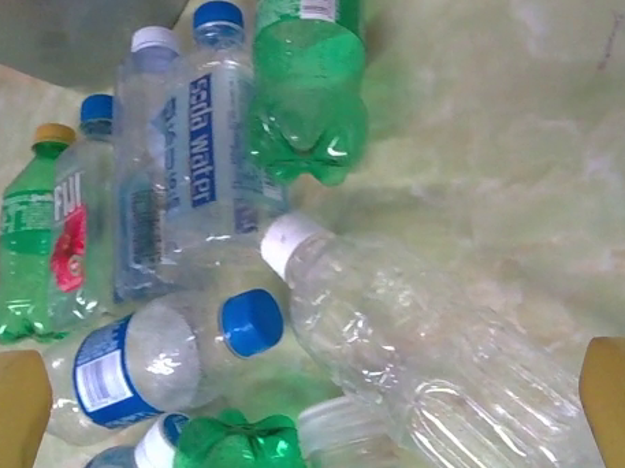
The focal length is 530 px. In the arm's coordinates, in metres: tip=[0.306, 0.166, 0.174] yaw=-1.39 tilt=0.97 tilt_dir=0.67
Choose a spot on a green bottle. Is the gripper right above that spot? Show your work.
Green bottle: pixel (309, 51)
Going straight down, the gripper lands at: (518, 371)
Error right in the image ~ -0.065 m
Error up in the image ~ 0.145 m
Image right, in the arm's axes = (cos(yaw), sin(yaw)) = (cos(-1.39), sin(-1.39)) = (0.180, -0.984)
Image up, in the arm's axes = (-sin(yaw), cos(yaw)) = (0.984, 0.180)
Move = error right * image right + error up * image up = -0.065 * (0.180, -0.984) + 0.145 * (0.984, 0.180) = (0.131, 0.090) m
Target = tip + move = (0.306, 0.166) + (0.131, 0.090) = (0.437, 0.256) m
Distance to move = sqrt(0.131**2 + 0.090**2) = 0.159 m
Lined up (within 0.02 m)? 0.159 >= 0.02, so no
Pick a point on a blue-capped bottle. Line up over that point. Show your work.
Blue-capped bottle: pixel (167, 359)
Going straight down, the gripper lands at: (518, 371)
Error right in the image ~ -0.161 m
Error up in the image ~ 0.009 m
Image right, in the arm's axes = (cos(yaw), sin(yaw)) = (cos(-1.39), sin(-1.39)) = (0.180, -0.984)
Image up, in the arm's axes = (-sin(yaw), cos(yaw)) = (0.984, 0.180)
Move = error right * image right + error up * image up = -0.161 * (0.180, -0.984) + 0.009 * (0.984, 0.180) = (-0.020, 0.160) m
Target = tip + move = (0.306, 0.166) + (-0.020, 0.160) = (0.286, 0.326) m
Distance to move = sqrt((-0.020)**2 + 0.160**2) = 0.161 m
Lined up to begin with (within 0.02 m)? 0.161 >= 0.02, so no
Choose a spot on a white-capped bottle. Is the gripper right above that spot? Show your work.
White-capped bottle: pixel (142, 465)
Going straight down, the gripper lands at: (518, 371)
Error right in the image ~ -0.176 m
Error up in the image ~ -0.039 m
Image right, in the arm's axes = (cos(yaw), sin(yaw)) = (cos(-1.39), sin(-1.39)) = (0.180, -0.984)
Image up, in the arm's axes = (-sin(yaw), cos(yaw)) = (0.984, 0.180)
Move = error right * image right + error up * image up = -0.176 * (0.180, -0.984) + (-0.039) * (0.984, 0.180) = (-0.070, 0.166) m
Target = tip + move = (0.306, 0.166) + (-0.070, 0.166) = (0.236, 0.332) m
Distance to move = sqrt((-0.070)**2 + 0.166**2) = 0.180 m
Lined up (within 0.02 m)? 0.180 >= 0.02, so no
